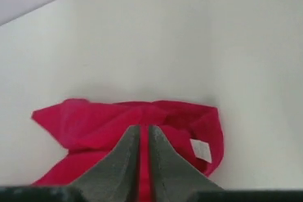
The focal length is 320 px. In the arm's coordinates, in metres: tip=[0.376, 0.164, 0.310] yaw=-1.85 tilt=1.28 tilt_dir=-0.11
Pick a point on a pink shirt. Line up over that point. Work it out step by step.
Pink shirt: at (86, 123)
Where the gripper would land: (256, 175)
Offset right in the image ~ -0.264 m
Offset up in the image ~ 0.096 m
Image right, in the arm's axes = (cos(yaw), sin(yaw)) = (cos(-1.85), sin(-1.85)) = (-0.276, -0.961)
Image up, in the arm's axes = (-sin(yaw), cos(yaw)) = (0.961, -0.276)
Move = offset right * image right + offset up * image up = -0.264 * (-0.276, -0.961) + 0.096 * (0.961, -0.276) = (0.165, 0.227) m
New position = tip + move = (0.376, 0.164) + (0.165, 0.227) = (0.541, 0.391) m
Distance to move = sqrt(0.165**2 + 0.227**2) = 0.281 m
Already lined up (within 0.02 m)? 0.281 >= 0.02, so no
